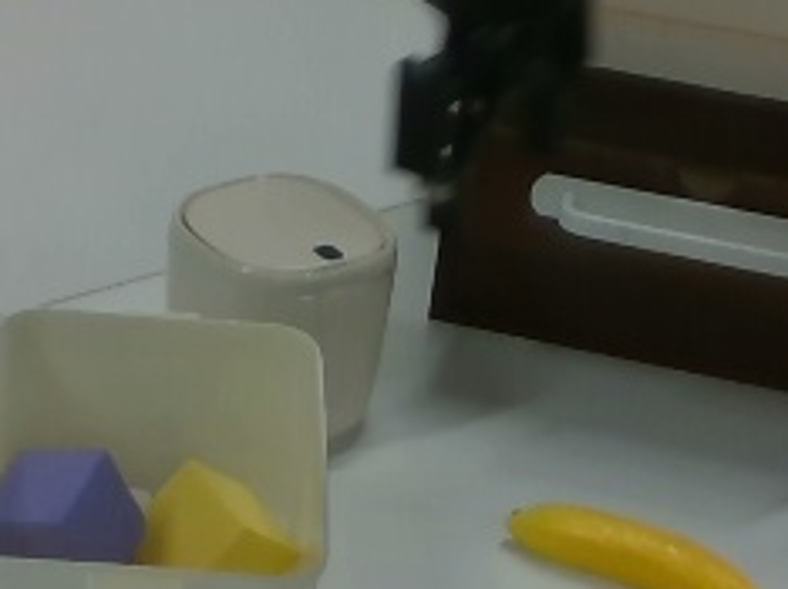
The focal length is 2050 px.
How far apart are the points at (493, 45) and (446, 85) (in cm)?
4.4
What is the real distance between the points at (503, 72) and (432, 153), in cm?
5.4
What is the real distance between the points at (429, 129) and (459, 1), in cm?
6.0
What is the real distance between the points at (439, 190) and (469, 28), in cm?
8.3
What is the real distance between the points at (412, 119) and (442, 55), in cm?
3.3
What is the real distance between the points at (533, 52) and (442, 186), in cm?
8.2
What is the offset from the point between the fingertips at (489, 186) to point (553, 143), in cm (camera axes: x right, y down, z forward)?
3.5, -2.5, 1.7
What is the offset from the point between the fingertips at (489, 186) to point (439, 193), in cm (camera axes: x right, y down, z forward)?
-3.0, 0.9, -5.6
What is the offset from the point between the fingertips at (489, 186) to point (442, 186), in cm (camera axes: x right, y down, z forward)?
-2.8, 0.6, -5.8
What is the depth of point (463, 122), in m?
0.986
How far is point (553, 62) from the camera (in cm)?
102.2
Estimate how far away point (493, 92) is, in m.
0.981
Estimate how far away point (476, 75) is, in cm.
97.4
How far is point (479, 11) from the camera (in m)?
0.949
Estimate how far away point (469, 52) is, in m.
0.963
